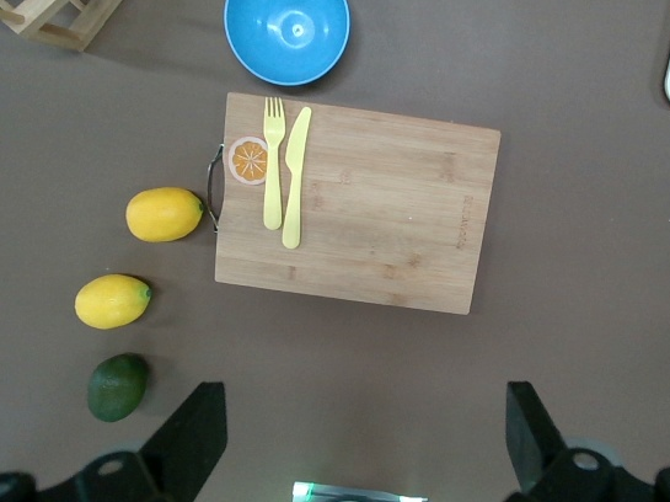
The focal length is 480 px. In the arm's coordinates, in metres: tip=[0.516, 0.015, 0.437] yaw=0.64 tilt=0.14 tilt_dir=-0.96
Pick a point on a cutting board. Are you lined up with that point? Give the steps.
Cutting board: pixel (397, 187)
Going straight down, the gripper lands at: (390, 184)
Error right in the picture: about 0.009 m
Error up in the picture: about -0.004 m
Picture right, in the arm's axes = (cos(yaw), sin(yaw)) = (cos(0.64), sin(0.64)) = (0.802, 0.597)
Picture up, in the arm's axes = (-sin(yaw), cos(yaw)) = (-0.597, 0.802)
Move = error right * picture right + error up * picture up = 0.009 * (0.802, 0.597) + (-0.004) * (-0.597, 0.802) = (0.010, 0.002) m
New position = tip + move = (0.516, 0.015) + (0.010, 0.002) = (0.526, 0.017) m
Length of the move = sqrt(0.010^2 + 0.002^2) = 0.010 m
Lined up (within 0.02 m)? 0.010 < 0.02, so yes
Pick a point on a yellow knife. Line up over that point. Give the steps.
Yellow knife: pixel (296, 145)
Going straight down, the gripper lands at: (390, 184)
Error right in the picture: about -0.111 m
Error up in the picture: about 0.049 m
Picture right, in the arm's axes = (cos(yaw), sin(yaw)) = (cos(0.64), sin(0.64)) = (0.802, 0.597)
Picture up, in the arm's axes = (-sin(yaw), cos(yaw)) = (-0.597, 0.802)
Move = error right * picture right + error up * picture up = -0.111 * (0.802, 0.597) + 0.049 * (-0.597, 0.802) = (-0.118, -0.027) m
New position = tip + move = (0.516, 0.015) + (-0.118, -0.027) = (0.398, -0.012) m
Length of the move = sqrt((-0.118)^2 + (-0.027)^2) = 0.121 m
Lined up before moving (within 0.02 m)? 0.121 >= 0.02, so no
